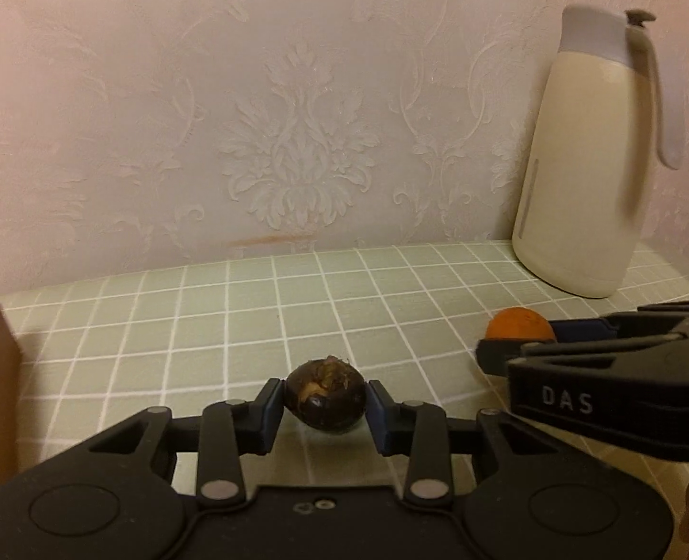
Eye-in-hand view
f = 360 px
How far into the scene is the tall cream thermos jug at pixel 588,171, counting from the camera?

23.3cm

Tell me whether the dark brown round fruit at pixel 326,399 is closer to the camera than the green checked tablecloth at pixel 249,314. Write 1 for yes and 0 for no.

1

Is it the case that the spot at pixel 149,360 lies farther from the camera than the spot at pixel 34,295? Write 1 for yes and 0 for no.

0

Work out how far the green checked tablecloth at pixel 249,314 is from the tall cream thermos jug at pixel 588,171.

29.2cm

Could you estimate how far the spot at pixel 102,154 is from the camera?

24.2cm

